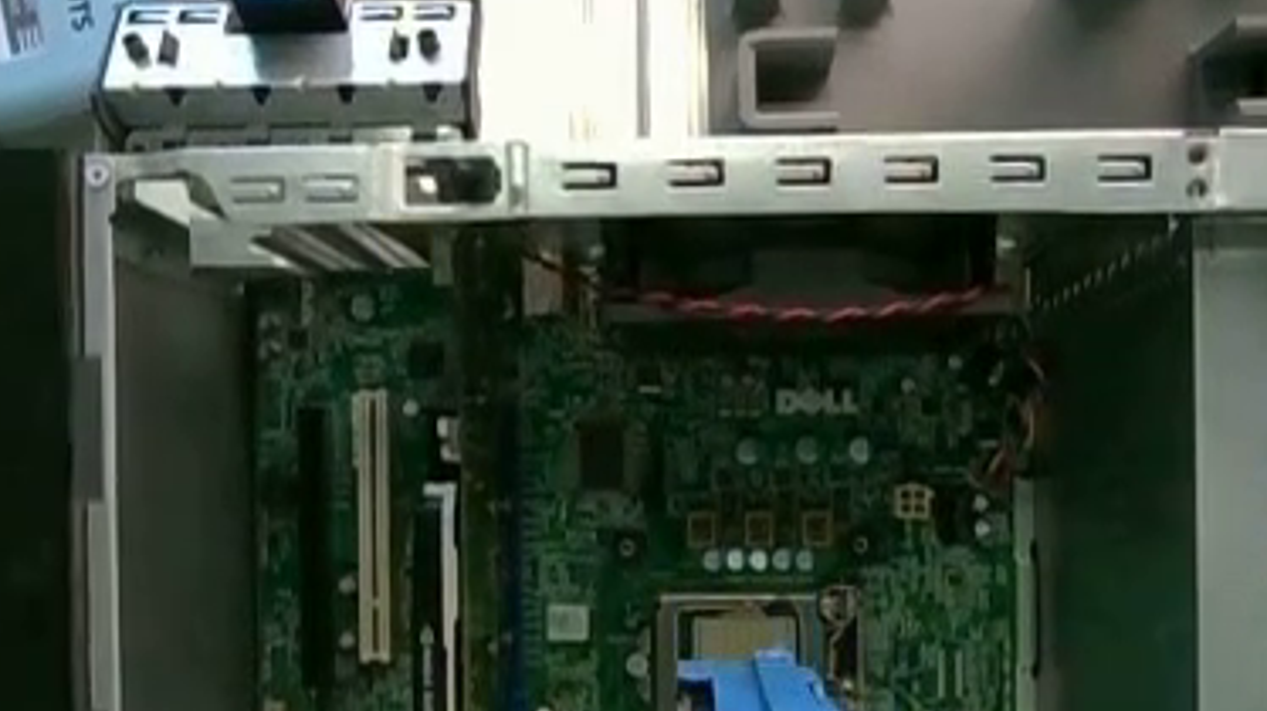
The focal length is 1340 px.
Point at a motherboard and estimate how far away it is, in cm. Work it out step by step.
Location: (536, 499)
Endpoints: (262, 658), (1018, 658)
Size in the image = 1018 - 262 = 756 px
Real size: about 24.2 cm
Distance = focal length * real size / size in the image = 1340 * 24.2 / 756 = 42.9 cm
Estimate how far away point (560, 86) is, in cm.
44.4
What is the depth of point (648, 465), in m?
0.428
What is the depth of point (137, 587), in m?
0.304
